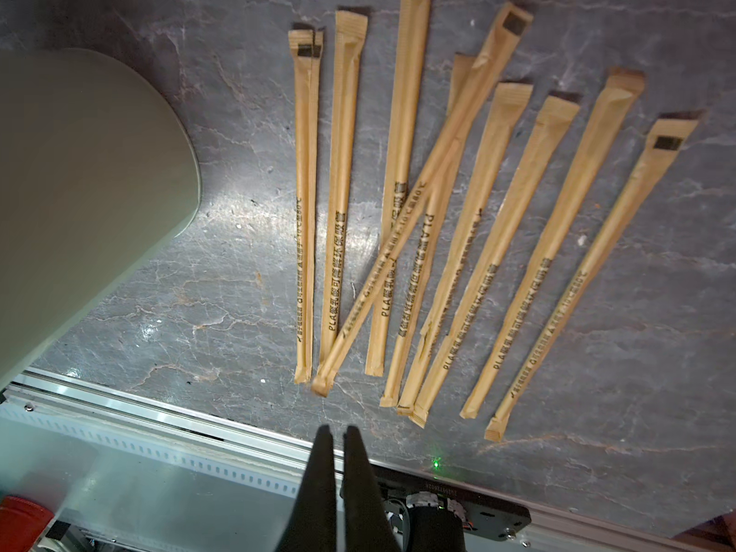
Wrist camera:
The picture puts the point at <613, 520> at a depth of thirty-six centimetres.
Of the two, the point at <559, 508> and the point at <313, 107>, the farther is the point at <559, 508>.
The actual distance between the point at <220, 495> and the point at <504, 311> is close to forty-five centimetres.
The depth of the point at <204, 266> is twenty-two centimetres.
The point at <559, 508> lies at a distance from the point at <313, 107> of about forty-three centimetres.
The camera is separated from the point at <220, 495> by forty-two centimetres.
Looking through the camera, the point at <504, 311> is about twenty-two centimetres away.
